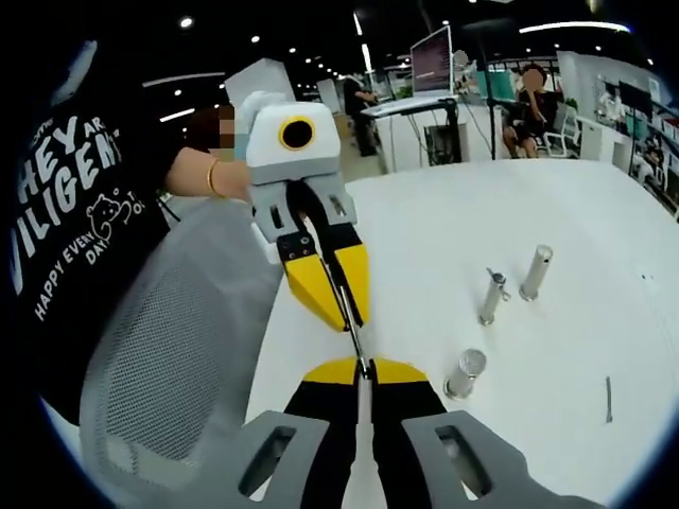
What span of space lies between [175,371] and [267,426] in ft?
0.840

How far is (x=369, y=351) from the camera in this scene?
0.693 feet

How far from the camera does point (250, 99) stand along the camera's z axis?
13.9 cm

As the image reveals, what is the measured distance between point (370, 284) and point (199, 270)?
0.242m

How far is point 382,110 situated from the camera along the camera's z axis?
50.4cm

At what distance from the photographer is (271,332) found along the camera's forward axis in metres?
0.258

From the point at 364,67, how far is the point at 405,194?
487.2 centimetres

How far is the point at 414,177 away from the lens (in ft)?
1.619

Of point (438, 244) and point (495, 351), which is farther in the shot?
point (438, 244)

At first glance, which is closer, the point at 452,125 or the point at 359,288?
the point at 359,288

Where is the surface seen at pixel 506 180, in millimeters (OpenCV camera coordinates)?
(342, -175, 395)

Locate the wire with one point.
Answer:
(352, 323)

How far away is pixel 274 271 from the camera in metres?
0.372

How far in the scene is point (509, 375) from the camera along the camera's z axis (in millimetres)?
146

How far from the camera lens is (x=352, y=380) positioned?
0.281 ft

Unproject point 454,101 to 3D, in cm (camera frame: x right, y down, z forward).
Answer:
(27.6, -42.9, 45.4)

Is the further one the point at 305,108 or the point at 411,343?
the point at 411,343

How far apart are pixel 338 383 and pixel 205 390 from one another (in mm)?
260
